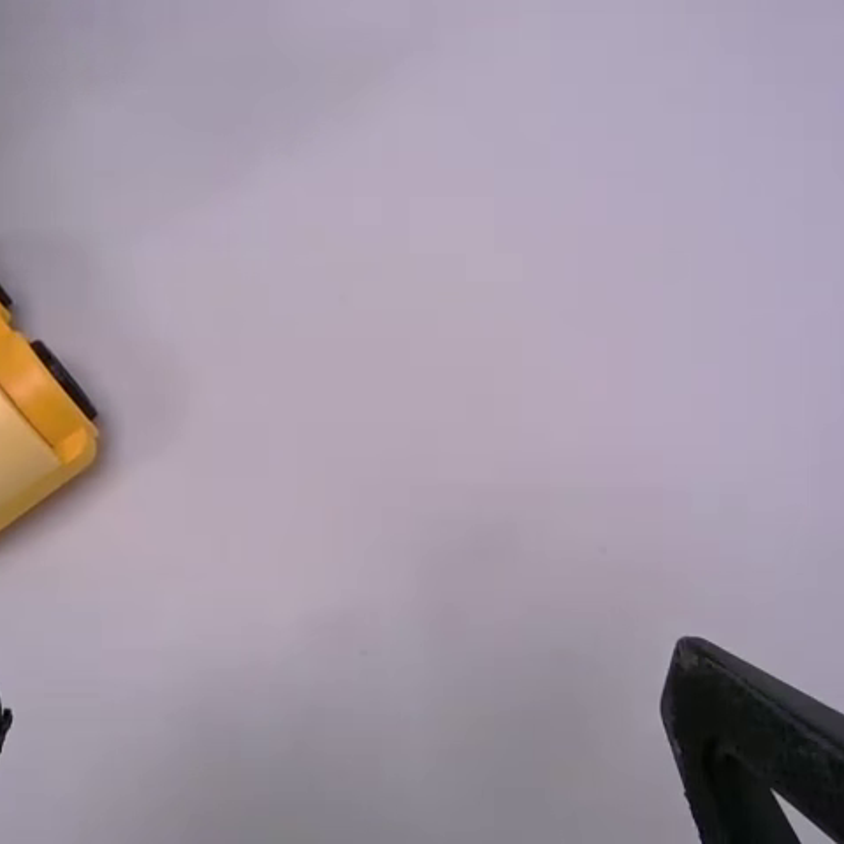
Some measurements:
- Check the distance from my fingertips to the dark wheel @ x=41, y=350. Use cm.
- I'd put it at 12.7 cm.
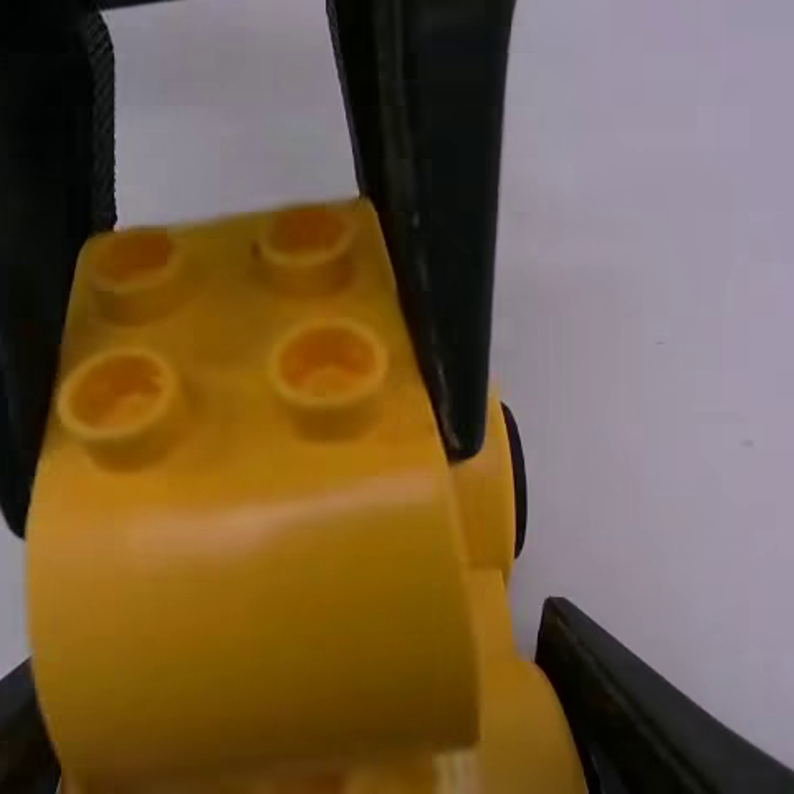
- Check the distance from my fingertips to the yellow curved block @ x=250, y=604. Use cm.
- I'd put it at 5.2 cm.
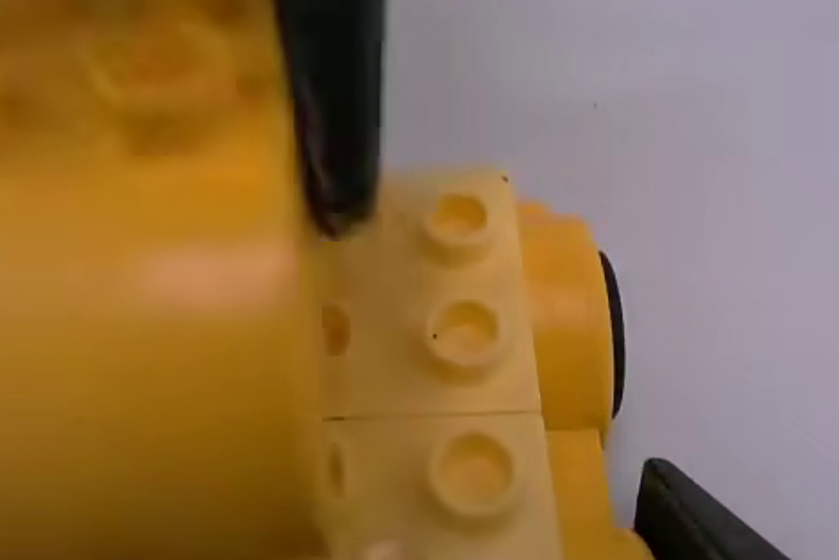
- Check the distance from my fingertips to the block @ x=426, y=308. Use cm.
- I'd put it at 3.4 cm.
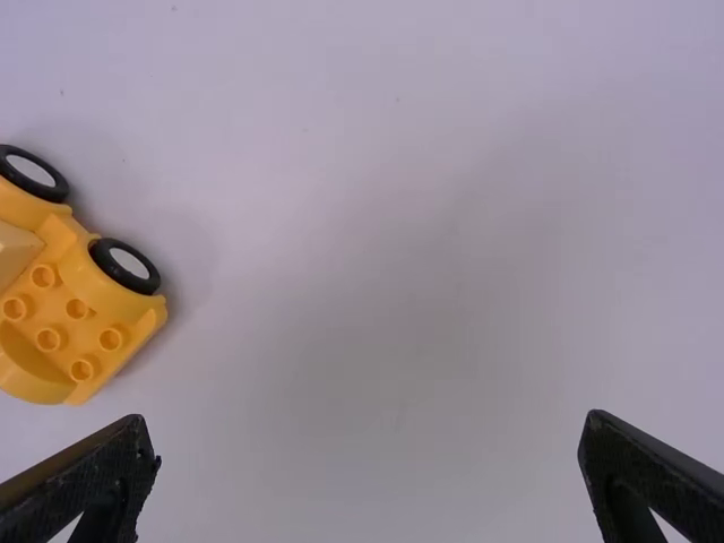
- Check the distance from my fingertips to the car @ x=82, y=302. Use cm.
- I'd put it at 12.1 cm.
